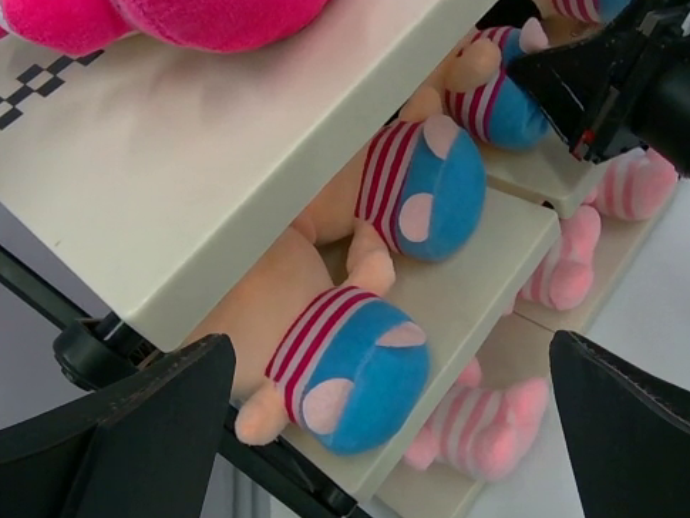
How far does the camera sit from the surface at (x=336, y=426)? Roughly 11.0 in from the viewpoint.
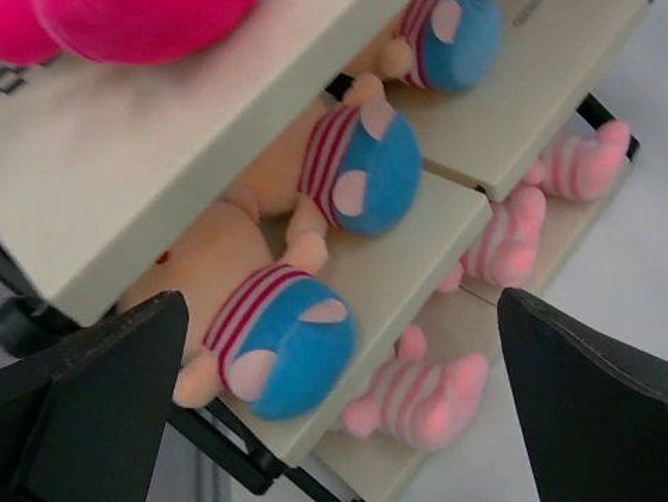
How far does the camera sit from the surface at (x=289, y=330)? Roughly 12.1 in from the viewpoint.
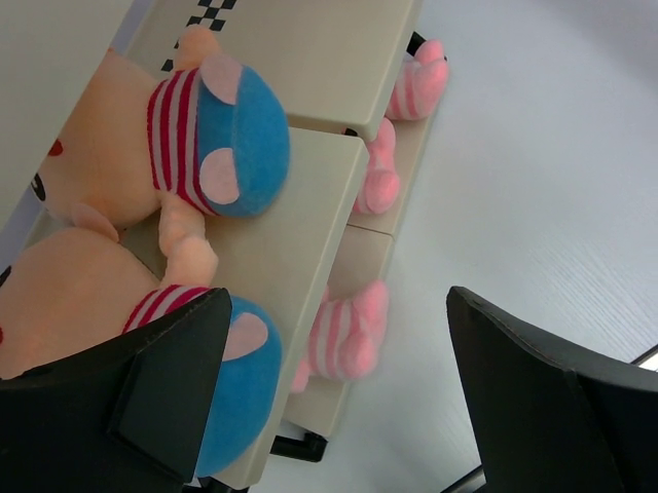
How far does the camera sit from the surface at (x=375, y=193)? Roughly 16.2 in from the viewpoint.
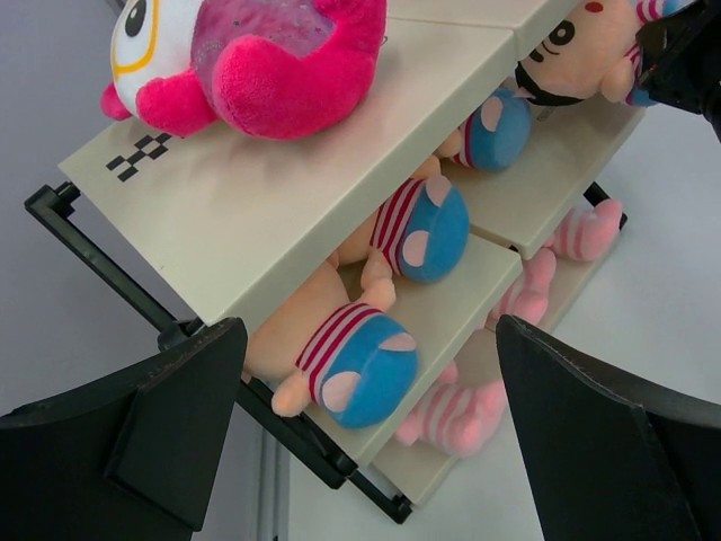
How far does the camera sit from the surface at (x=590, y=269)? Roughly 23.0 in from the viewpoint.
